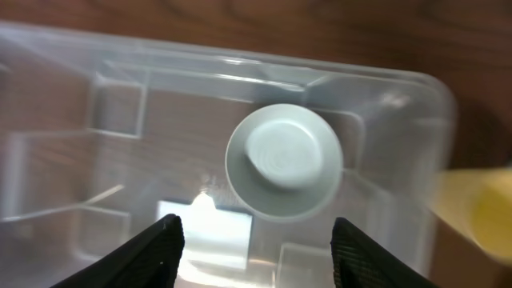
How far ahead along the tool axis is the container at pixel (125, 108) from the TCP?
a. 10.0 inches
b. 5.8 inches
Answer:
a
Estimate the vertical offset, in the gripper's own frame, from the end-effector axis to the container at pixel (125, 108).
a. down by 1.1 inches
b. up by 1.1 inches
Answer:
a
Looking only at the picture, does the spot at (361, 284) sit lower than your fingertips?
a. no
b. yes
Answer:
b
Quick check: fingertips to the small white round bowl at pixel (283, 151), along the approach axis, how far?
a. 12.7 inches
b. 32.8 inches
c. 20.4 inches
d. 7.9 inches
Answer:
d
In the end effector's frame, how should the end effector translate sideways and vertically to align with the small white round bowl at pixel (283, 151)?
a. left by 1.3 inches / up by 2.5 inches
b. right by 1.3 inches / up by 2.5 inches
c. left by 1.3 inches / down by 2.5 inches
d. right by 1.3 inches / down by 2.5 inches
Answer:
d
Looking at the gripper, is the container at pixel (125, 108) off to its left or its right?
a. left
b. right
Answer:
a
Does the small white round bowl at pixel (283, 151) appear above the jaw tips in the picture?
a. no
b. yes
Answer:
b
